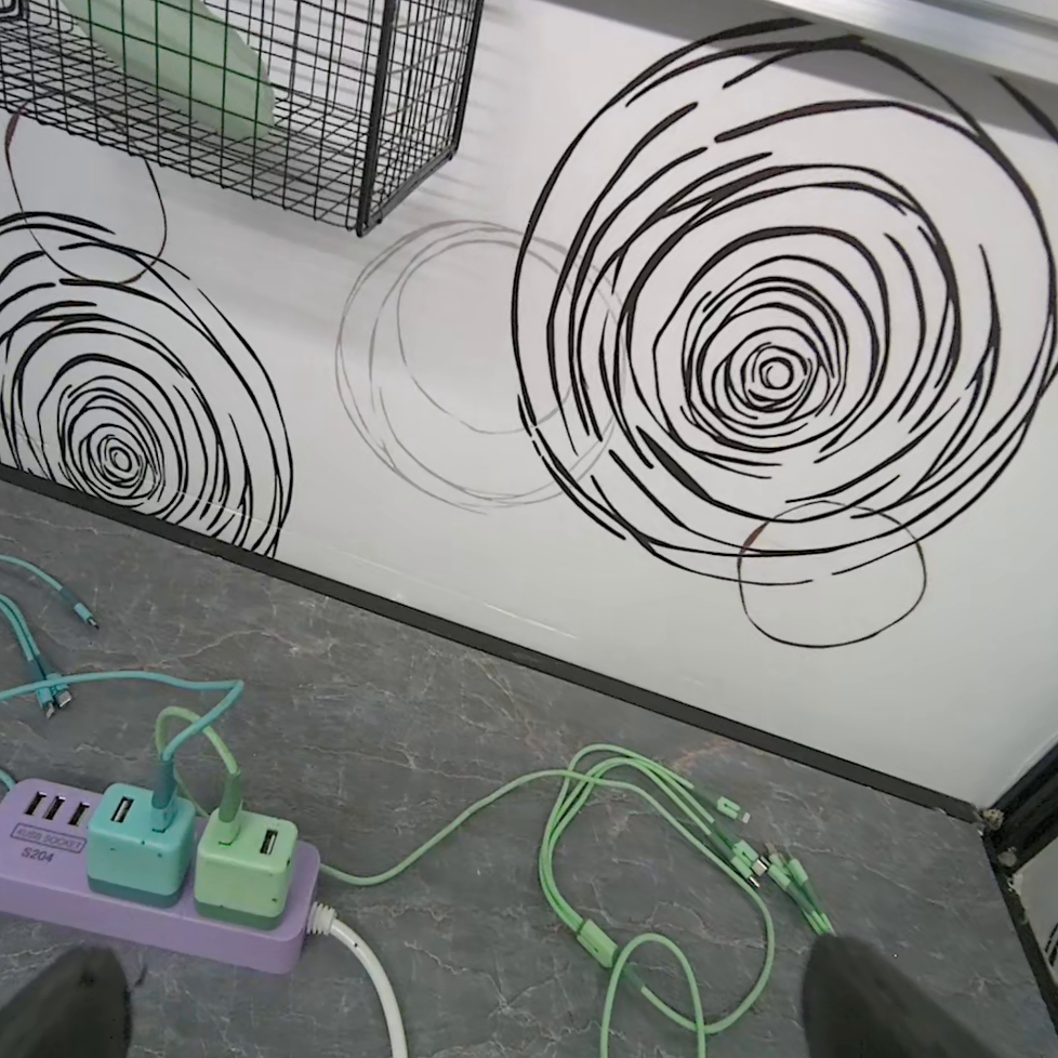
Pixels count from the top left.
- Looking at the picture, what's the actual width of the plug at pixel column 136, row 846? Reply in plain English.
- Roughly 0.045 meters.
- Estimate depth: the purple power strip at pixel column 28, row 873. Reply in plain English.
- It's 0.336 meters away.
